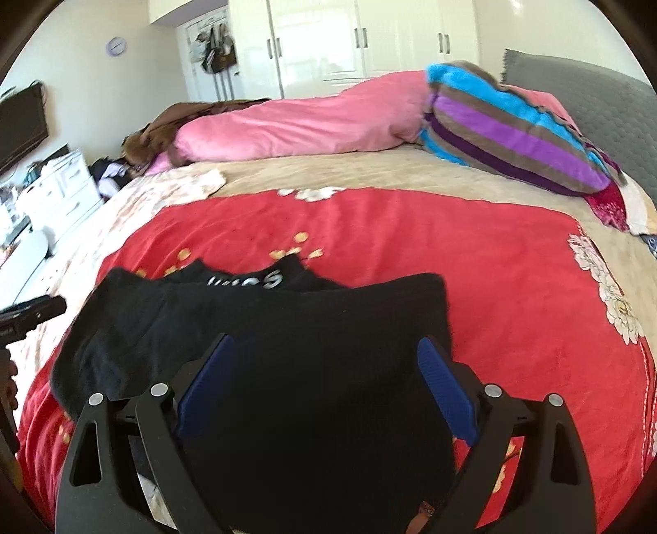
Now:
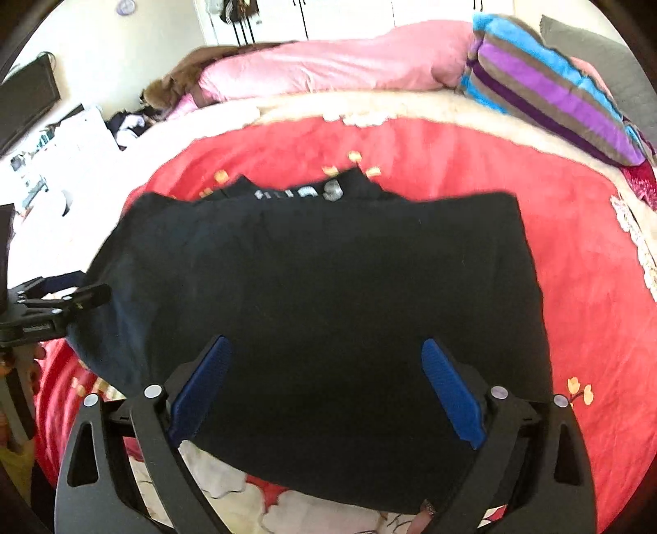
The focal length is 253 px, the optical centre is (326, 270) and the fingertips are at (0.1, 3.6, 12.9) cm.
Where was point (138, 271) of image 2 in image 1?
[111, 344]
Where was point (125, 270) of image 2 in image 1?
[101, 342]
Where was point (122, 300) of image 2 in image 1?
[100, 369]
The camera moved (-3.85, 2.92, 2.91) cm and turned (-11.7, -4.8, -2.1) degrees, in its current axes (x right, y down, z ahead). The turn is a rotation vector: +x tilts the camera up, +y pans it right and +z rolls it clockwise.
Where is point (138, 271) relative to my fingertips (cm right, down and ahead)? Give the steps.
In image 1: (111, 344)
Lens distortion: too large to triangulate
Estimated depth: about 19.1 cm
Right of the camera: about -17.9 cm
Down from the camera: about 0.1 cm
Offset = (right, down, depth) - fingertips = (-17.9, 0.1, 19.1) - (0.1, 3.6, 12.9) = (-18.0, -3.5, 6.2) cm
Between the fingers? no
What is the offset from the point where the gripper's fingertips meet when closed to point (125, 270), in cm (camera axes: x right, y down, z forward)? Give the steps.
In image 1: (101, 342)
Lens distortion: too large to triangulate
Estimated depth: about 19.2 cm
Right of the camera: about -19.9 cm
Down from the camera: about 0.0 cm
Offset = (right, down, depth) - fingertips = (-19.9, 0.0, 19.2) - (0.1, 3.6, 12.9) = (-20.0, -3.6, 6.3) cm
Between the fingers? no
